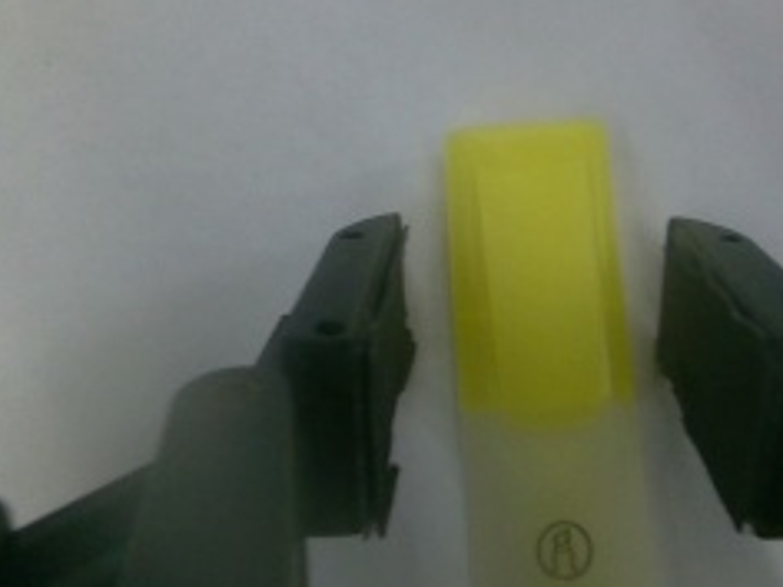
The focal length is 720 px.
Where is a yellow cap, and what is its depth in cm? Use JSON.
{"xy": [535, 283], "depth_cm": 9.8}
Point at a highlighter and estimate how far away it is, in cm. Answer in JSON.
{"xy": [562, 542], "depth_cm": 10.3}
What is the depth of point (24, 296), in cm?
11.0
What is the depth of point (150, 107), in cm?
11.4
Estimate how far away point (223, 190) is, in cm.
11.2
